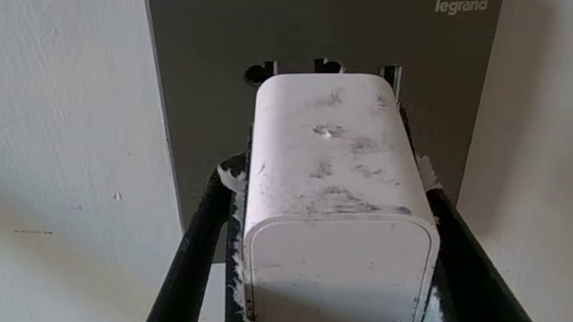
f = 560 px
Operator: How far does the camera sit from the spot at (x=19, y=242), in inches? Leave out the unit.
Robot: 7.2
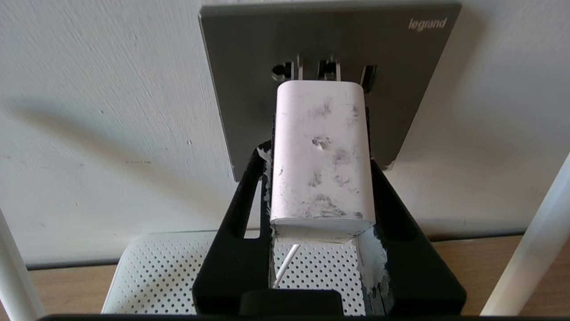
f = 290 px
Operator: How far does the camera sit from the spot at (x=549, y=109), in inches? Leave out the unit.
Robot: 5.6
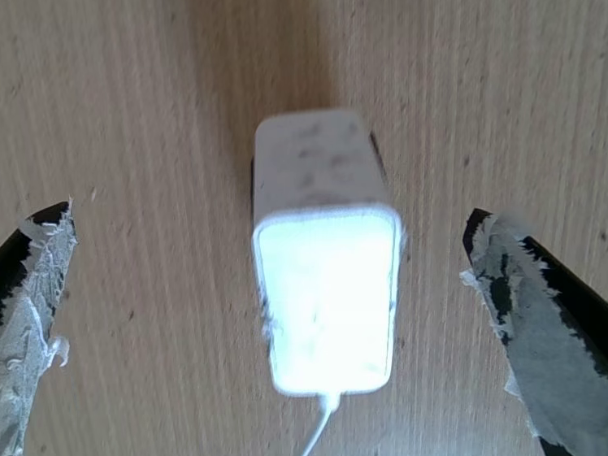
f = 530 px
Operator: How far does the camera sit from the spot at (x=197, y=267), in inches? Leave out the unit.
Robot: 7.2
